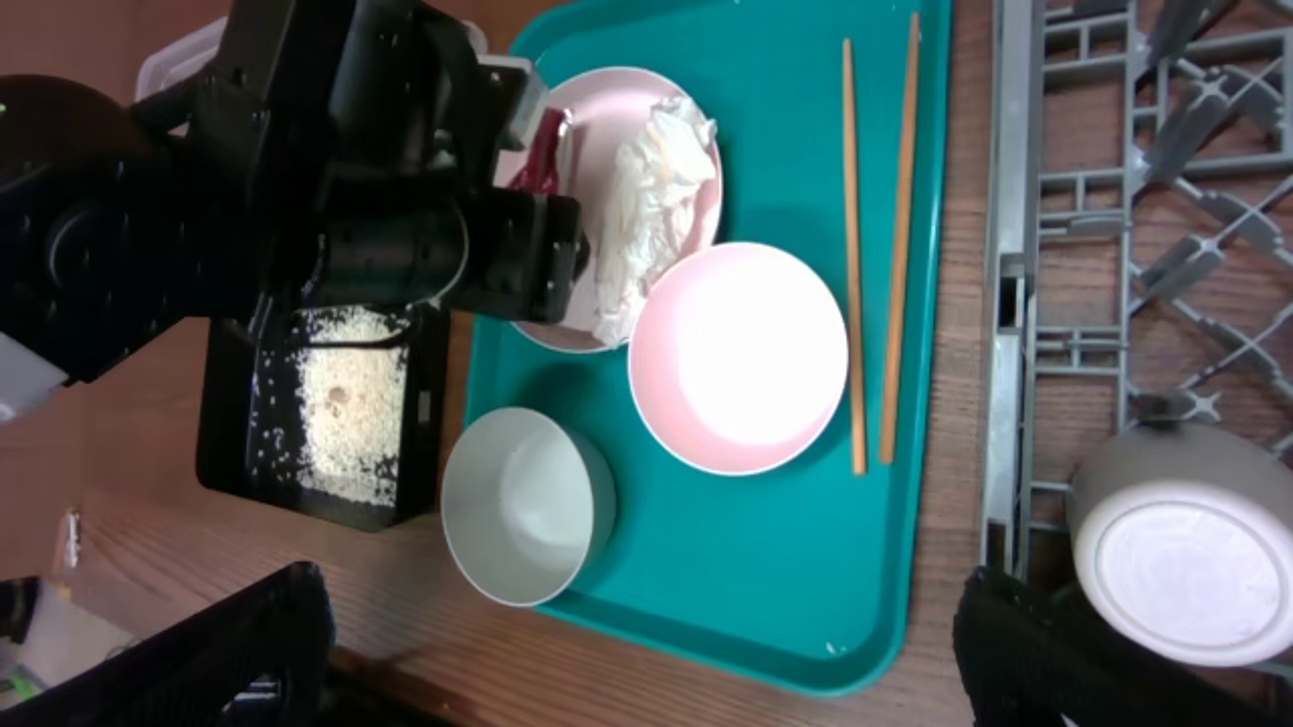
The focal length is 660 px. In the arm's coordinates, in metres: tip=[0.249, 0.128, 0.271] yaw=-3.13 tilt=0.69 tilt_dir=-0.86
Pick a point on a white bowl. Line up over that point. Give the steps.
White bowl: at (1184, 546)
Going straight down, the gripper lands at: (893, 468)
Offset right in the picture ≈ 0.096 m
Offset up in the picture ≈ -0.012 m
Picture right, in the arm's axes = (cos(yaw), sin(yaw)) = (cos(-3.13), sin(-3.13)) = (-1.000, -0.012)
Picture up, in the arm's axes = (-sin(yaw), cos(yaw)) = (0.012, -1.000)
Move = offset right × picture right + offset up × picture up = 0.096 × (-1.000, -0.012) + (-0.012) × (0.012, -1.000) = (-0.096, 0.011) m
Goal = tip + move = (0.249, 0.128) + (-0.096, 0.011) = (0.153, 0.139) m
Distance to move = √((-0.096)² + 0.011²) = 0.097 m
Lined up already (within 0.02 m)? 0.097 ≥ 0.02, so no
